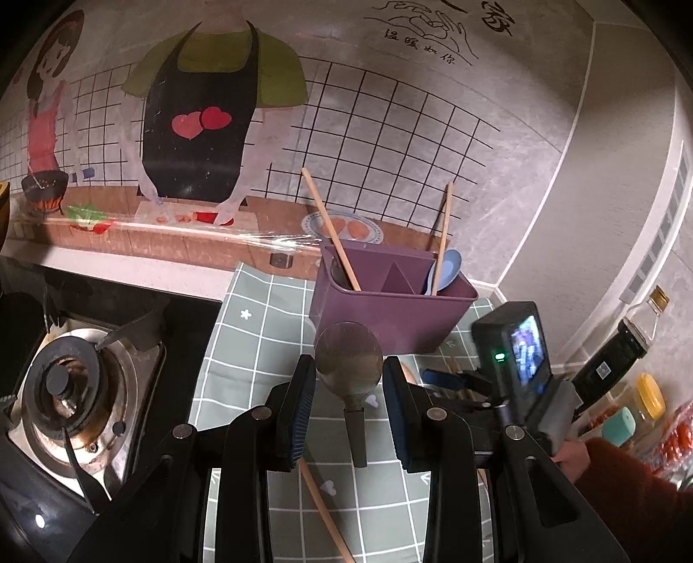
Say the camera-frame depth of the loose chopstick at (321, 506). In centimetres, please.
I'd estimate 16.8 cm.
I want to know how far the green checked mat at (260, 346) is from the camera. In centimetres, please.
28.8 cm from the camera.
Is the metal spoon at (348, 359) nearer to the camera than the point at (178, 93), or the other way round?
The nearer one is the metal spoon at (348, 359).
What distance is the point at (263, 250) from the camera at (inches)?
Around 14.2 in.
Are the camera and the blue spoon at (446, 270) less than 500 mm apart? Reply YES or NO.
YES
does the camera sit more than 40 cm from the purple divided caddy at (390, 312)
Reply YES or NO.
NO
